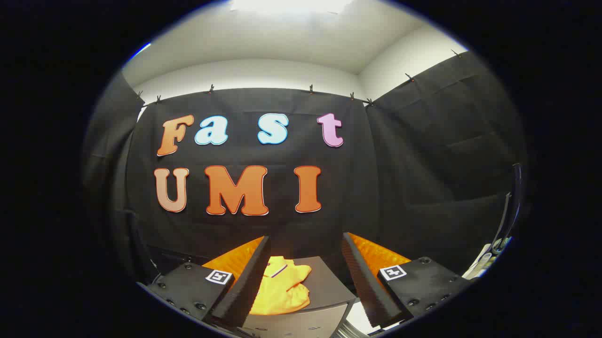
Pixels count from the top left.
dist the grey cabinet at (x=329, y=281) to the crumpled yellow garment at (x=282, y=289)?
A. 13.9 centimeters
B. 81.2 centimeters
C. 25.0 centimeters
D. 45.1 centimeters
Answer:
A.
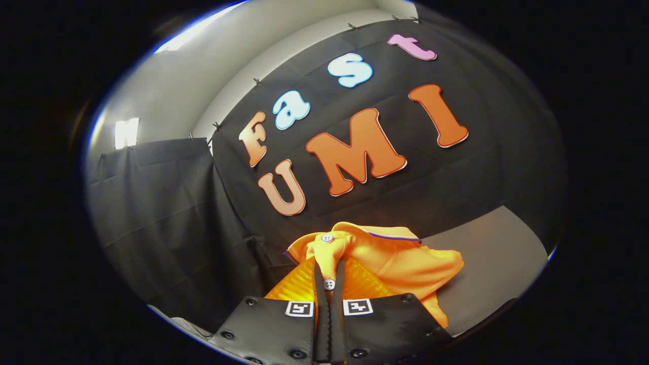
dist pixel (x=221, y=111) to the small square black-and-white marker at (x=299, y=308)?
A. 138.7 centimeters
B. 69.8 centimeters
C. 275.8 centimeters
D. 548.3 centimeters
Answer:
C.
